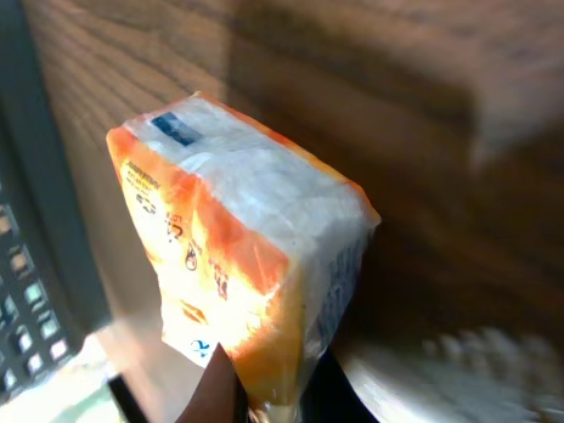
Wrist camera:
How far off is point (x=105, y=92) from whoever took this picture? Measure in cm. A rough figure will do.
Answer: 16 cm.
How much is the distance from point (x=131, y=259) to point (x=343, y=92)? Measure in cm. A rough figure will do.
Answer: 19 cm.
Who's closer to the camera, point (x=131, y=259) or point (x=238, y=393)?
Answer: Point (x=238, y=393).
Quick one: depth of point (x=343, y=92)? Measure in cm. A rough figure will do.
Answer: 7 cm.
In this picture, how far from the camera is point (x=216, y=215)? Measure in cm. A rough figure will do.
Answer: 6 cm.
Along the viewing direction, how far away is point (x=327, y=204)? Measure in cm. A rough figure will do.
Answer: 6 cm.
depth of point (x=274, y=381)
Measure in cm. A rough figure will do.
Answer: 6 cm.
